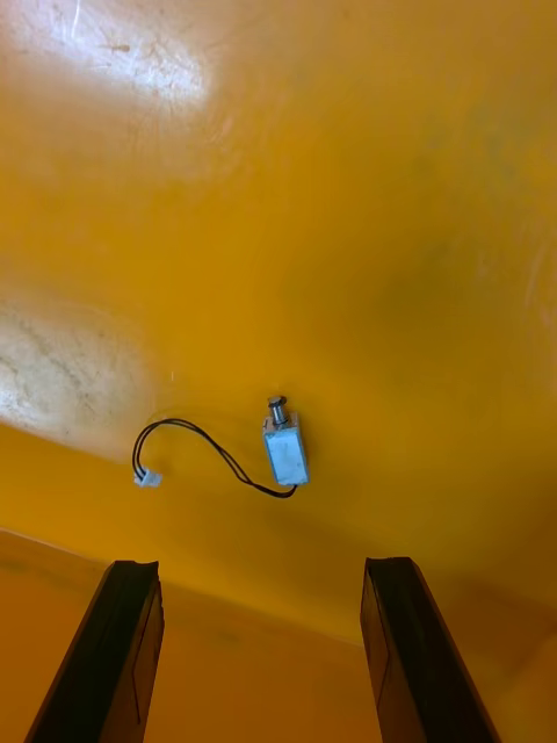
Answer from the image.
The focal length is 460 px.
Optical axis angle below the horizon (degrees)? 64°.
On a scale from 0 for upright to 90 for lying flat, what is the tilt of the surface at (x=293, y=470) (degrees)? 86°.
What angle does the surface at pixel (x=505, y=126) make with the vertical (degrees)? 90°.
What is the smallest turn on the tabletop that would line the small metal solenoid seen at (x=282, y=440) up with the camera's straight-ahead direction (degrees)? 16°.
